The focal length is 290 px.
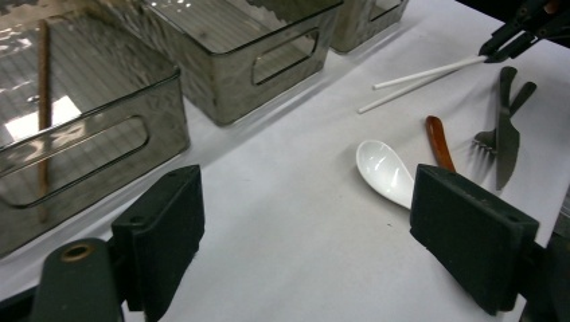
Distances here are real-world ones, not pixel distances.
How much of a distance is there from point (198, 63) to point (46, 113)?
0.14 m

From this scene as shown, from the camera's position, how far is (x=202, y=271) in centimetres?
19.0

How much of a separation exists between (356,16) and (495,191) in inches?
8.72

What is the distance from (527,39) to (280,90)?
0.24 m

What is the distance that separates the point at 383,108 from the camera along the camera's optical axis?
30.6cm

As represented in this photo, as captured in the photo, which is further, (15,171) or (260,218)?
(260,218)

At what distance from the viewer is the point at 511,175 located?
9.78 inches

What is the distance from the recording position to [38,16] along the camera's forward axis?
317 millimetres

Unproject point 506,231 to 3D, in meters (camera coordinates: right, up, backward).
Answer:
(0.050, -0.016, -0.064)

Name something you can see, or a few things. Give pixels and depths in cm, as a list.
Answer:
- brown spoon [438,141]: 27.7 cm
- white spoon [386,172]: 24.0 cm

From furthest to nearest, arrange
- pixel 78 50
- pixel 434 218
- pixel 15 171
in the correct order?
pixel 78 50 → pixel 15 171 → pixel 434 218

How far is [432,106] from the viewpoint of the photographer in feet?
1.04

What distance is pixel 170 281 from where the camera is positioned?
7.3 centimetres

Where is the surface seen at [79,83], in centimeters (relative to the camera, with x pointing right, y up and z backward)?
(-19.2, 7.3, -27.2)

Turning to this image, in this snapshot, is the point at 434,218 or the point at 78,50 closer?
the point at 434,218

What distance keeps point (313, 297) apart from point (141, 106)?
0.537 ft

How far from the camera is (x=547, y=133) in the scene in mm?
315

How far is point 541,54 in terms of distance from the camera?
41.4cm
